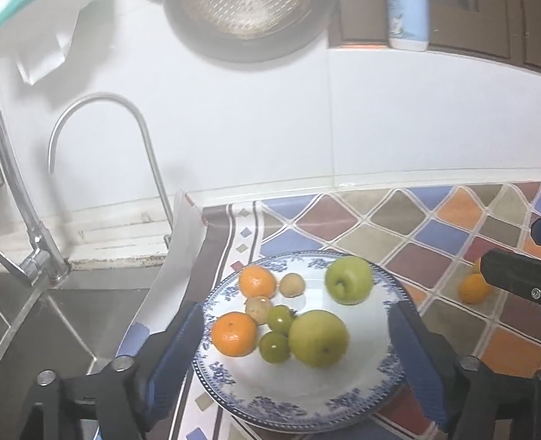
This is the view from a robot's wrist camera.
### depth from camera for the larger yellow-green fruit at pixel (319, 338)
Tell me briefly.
Depth: 21.4 cm.

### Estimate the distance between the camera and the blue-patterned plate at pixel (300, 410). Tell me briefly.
Roughly 18.9 cm.

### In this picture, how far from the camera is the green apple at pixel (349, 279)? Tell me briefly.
It's roughly 26.7 cm from the lens.

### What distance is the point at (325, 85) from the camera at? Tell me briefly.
Maybe 36.0 cm.

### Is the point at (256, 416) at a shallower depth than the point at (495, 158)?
Yes.

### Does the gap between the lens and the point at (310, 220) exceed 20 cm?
Yes.

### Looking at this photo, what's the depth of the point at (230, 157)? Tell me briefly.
41.8 cm from the camera.

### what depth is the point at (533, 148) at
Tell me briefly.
About 37.1 cm from the camera.

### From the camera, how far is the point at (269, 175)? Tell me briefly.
Depth: 43.1 cm.

